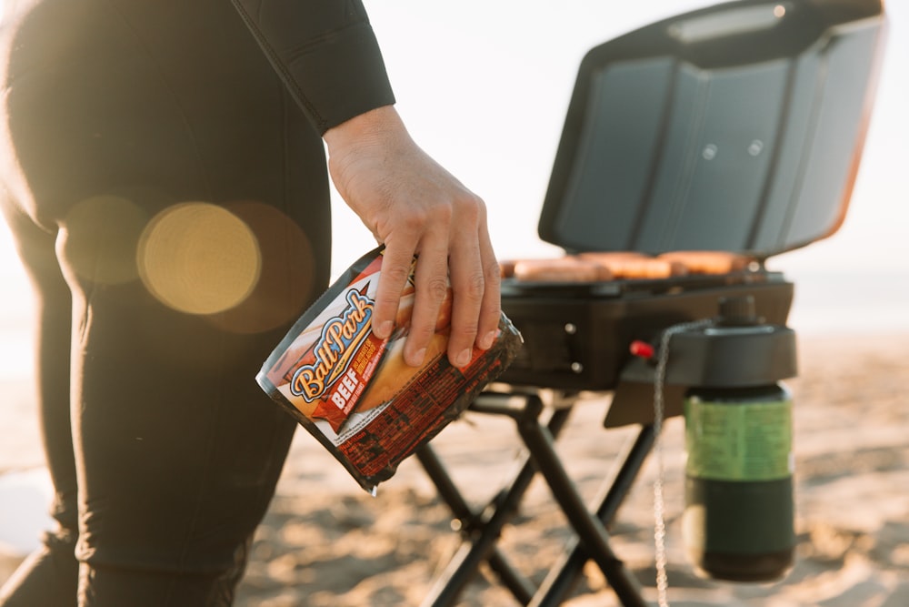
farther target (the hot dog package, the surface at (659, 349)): surface at (659, 349)
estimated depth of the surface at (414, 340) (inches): 30.9
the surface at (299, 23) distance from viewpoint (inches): 30.3
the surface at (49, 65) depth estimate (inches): 32.8
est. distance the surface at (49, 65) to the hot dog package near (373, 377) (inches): 11.6
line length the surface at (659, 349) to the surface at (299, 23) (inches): 21.1
